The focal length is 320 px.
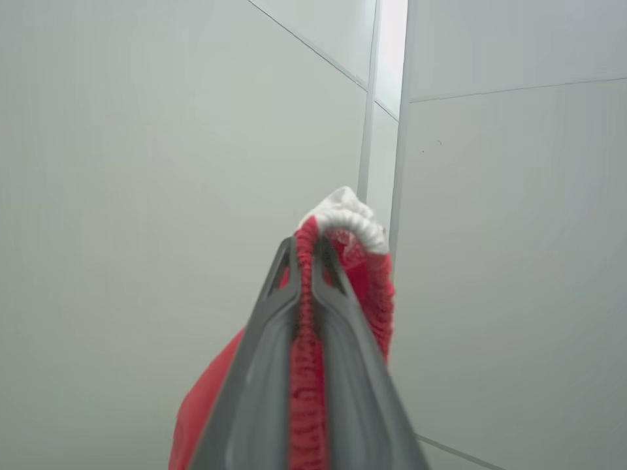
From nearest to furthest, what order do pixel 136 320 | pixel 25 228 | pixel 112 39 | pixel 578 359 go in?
pixel 25 228 < pixel 112 39 < pixel 136 320 < pixel 578 359

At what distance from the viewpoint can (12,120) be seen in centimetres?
40.4

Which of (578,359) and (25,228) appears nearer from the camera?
(25,228)

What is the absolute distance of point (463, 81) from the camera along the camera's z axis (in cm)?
74.8

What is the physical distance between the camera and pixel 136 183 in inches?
21.20

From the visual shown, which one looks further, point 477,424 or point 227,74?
point 477,424

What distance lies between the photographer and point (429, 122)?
2.566ft

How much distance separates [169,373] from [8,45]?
22.91 inches

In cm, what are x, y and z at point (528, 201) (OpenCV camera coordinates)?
(46.8, -7.4, 68.4)

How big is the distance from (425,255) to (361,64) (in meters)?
0.639

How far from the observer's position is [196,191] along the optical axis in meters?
0.627

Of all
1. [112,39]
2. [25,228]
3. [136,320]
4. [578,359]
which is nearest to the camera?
[25,228]

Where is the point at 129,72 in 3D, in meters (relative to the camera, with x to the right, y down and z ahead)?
(-0.302, -0.268, 0.508)

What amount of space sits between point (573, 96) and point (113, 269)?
0.938 m

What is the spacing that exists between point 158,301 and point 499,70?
879mm

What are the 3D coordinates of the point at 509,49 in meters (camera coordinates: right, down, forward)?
(0.444, -0.421, 0.692)

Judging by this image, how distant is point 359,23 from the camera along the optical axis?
95.7 centimetres

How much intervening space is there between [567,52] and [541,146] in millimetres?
200

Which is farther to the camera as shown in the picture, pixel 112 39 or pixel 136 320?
pixel 136 320

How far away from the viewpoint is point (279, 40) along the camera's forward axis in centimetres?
74.6

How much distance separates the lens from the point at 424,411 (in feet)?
2.433

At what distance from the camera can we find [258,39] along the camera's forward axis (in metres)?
0.700

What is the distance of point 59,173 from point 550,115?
0.911 m
